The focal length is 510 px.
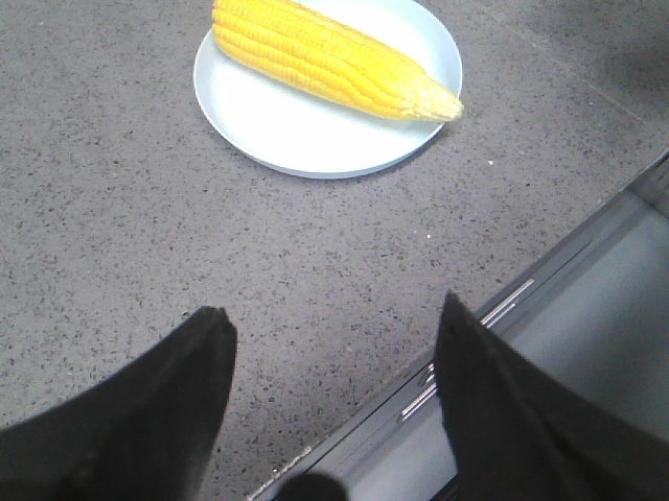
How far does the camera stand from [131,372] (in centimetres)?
8.5

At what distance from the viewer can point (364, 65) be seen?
316 mm

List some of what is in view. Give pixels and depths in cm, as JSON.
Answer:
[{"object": "plate", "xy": [304, 129], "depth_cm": 34.8}]

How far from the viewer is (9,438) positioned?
0.218 feet

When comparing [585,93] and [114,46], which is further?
[114,46]

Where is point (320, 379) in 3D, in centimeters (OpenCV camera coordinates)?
(-0.8, 8.0, 26.9)

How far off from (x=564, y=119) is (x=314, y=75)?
0.577ft

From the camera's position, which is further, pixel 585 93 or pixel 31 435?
pixel 585 93

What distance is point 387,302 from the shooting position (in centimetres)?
29.0

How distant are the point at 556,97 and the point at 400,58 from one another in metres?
0.127

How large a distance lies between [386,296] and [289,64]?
0.540ft

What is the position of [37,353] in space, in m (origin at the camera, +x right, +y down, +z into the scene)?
(-0.159, 0.067, 0.275)

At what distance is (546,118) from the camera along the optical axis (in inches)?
14.08

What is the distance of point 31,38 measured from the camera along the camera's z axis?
1.309ft

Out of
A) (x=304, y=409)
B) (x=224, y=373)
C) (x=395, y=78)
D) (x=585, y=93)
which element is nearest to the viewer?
(x=224, y=373)

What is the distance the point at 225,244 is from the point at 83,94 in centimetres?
16.7

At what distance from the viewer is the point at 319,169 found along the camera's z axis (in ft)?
1.033

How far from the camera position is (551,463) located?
0.234 feet
